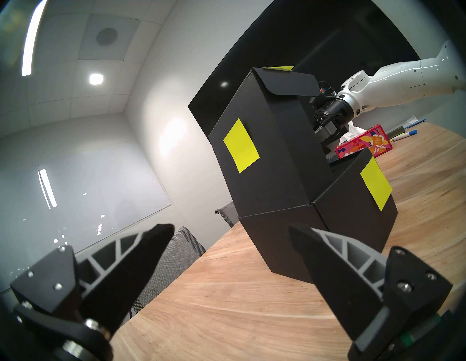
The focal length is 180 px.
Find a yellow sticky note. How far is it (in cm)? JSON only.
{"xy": [238, 142], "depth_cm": 32.8}
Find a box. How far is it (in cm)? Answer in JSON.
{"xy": [374, 139], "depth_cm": 69.7}
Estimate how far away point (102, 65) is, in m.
1.818
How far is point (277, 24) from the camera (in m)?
1.069
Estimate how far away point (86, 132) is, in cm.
229.3
